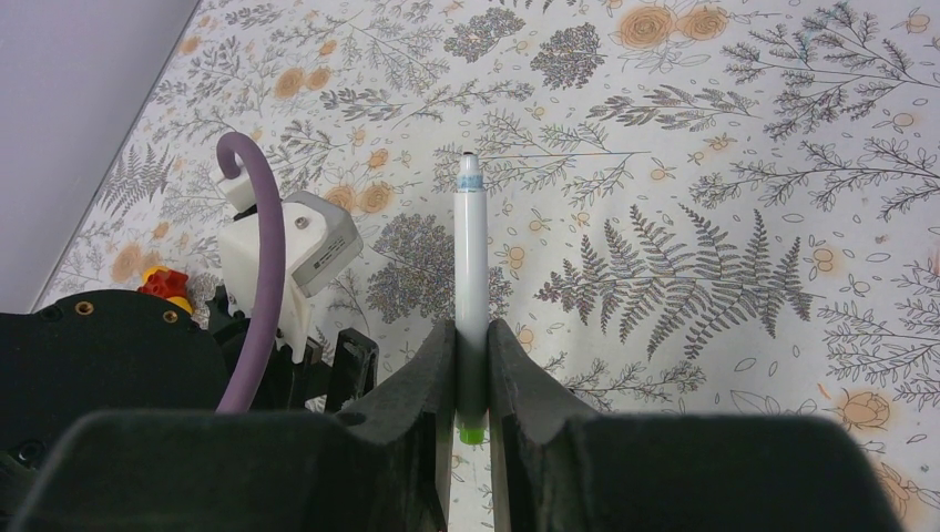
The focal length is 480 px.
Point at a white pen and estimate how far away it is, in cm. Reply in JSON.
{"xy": [471, 270], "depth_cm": 13.0}
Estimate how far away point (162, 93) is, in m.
0.606
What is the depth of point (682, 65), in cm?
33.8
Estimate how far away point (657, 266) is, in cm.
30.0
